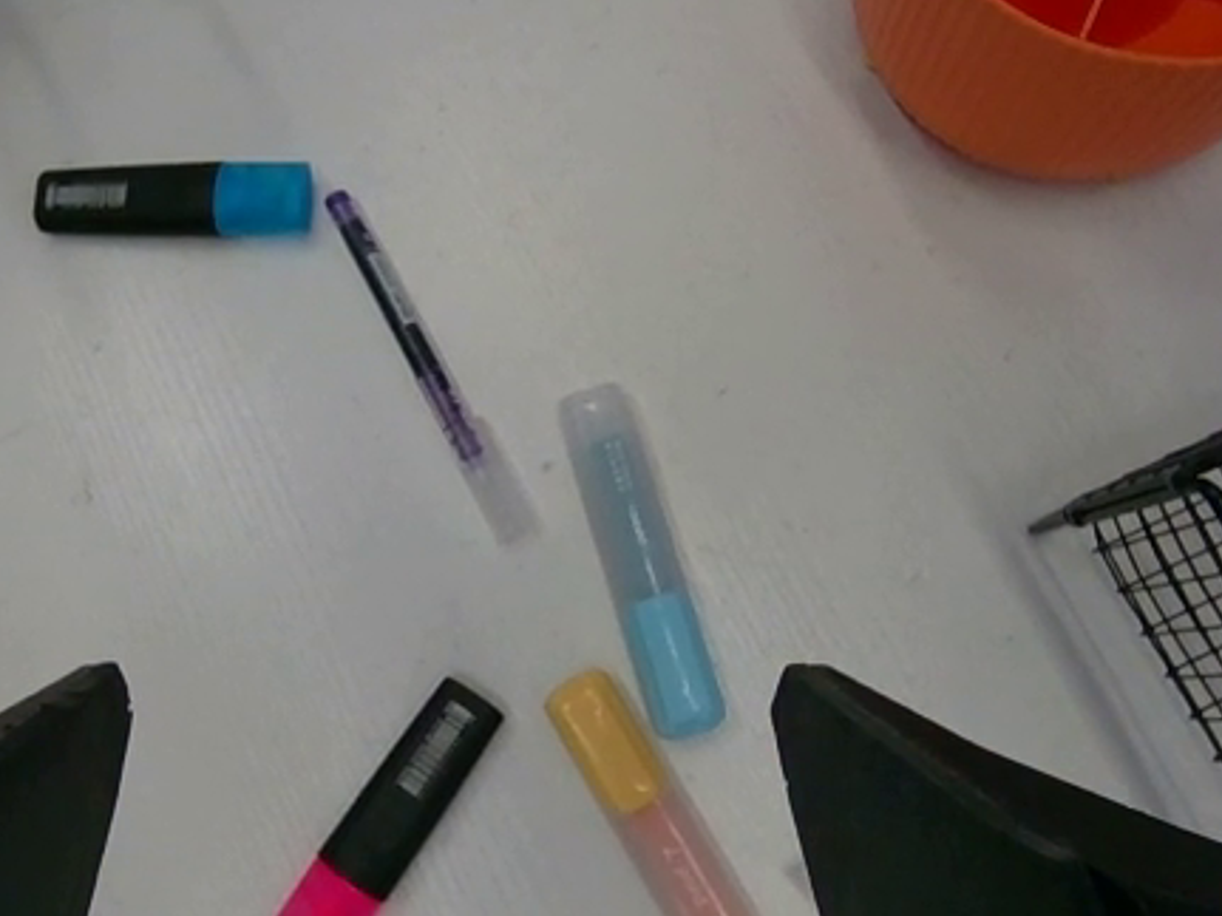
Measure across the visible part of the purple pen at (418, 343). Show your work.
Real size: about 14.1 cm
Opposite edges: (338, 191), (521, 537)
Apparent size = sqrt((521 - 338)^2 + (537 - 191)^2) = 391 px
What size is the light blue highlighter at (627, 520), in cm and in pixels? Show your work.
Real size: about 11.9 cm
Opposite edges: (588, 393), (694, 734)
Apparent size = sqrt((694 - 588)^2 + (734 - 393)^2) = 357 px
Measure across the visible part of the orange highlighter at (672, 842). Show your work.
Real size: about 2.3 cm
Opposite edges: (637, 863), (701, 826)
Apparent size = sqrt((701 - 637)^2 + (863 - 826)^2) = 74 px
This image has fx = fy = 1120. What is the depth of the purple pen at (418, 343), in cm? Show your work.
Depth = focal length * real size / apparent size = 1120 * 14.1 / 391 = 40.4 cm
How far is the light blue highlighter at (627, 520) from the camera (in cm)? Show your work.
Depth = focal length * real size / apparent size = 1120 * 11.9 / 357 = 37.3 cm
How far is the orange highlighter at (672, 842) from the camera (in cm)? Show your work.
Depth = focal length * real size / apparent size = 1120 * 2.3 / 74 = 34.8 cm
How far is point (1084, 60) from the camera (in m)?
0.287
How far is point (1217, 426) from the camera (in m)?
0.354
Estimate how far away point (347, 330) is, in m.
0.399
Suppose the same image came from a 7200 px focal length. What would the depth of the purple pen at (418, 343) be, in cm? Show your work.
Depth = focal length * real size / apparent size = 7200 * 14.1 / 391 = 259.6 cm
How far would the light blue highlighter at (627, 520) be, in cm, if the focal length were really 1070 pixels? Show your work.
Depth = focal length * real size / apparent size = 1070 * 11.9 / 357 = 35.7 cm
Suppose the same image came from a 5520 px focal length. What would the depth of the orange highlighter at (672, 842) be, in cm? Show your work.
Depth = focal length * real size / apparent size = 5520 * 2.3 / 74 = 171.6 cm
